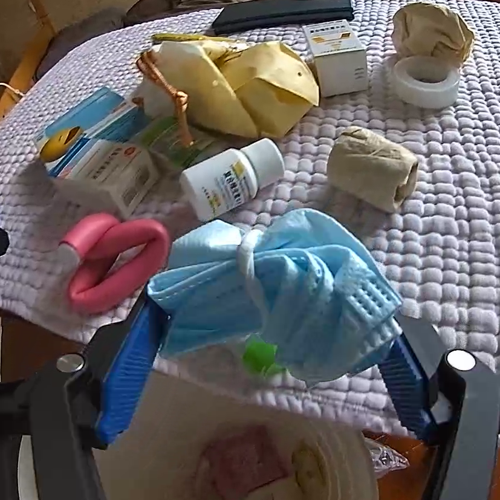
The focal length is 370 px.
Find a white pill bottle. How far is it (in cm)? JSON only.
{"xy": [230, 179], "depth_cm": 19.3}
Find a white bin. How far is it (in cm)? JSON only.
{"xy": [163, 488], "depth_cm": 32.9}
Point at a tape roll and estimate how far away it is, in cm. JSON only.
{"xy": [426, 83], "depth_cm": 23.7}
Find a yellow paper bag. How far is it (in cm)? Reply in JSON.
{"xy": [248, 83], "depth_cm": 21.2}
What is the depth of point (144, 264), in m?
0.18
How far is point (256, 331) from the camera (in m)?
0.10
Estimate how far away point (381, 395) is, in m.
0.13
